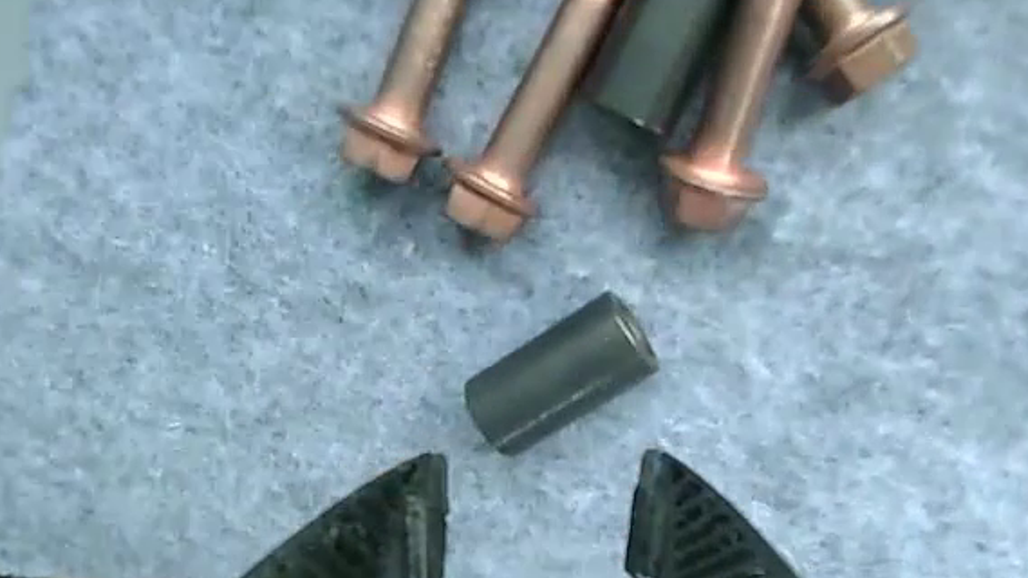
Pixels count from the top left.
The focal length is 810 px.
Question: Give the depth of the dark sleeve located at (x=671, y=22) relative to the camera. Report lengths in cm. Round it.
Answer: 13 cm

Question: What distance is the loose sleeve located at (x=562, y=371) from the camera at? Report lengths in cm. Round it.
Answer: 15 cm

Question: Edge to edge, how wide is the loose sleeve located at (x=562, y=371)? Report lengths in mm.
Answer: 17 mm

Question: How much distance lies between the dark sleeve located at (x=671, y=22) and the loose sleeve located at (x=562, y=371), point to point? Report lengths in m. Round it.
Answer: 0.06 m

